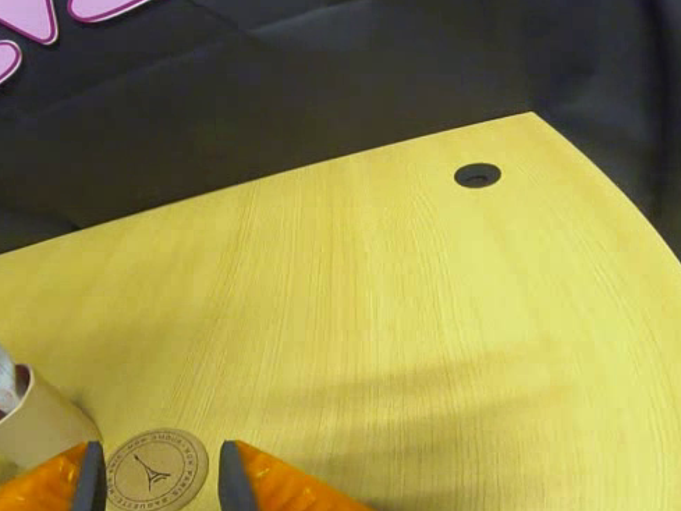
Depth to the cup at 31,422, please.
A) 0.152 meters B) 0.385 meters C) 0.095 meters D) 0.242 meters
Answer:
D)
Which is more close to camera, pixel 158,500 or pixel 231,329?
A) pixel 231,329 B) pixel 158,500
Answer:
B)
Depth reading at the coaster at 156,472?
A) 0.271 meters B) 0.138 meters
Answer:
A)
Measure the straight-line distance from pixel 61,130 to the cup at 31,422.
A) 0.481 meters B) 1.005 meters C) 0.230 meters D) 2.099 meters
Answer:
A)
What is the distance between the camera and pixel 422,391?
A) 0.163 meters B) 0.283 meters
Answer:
B)
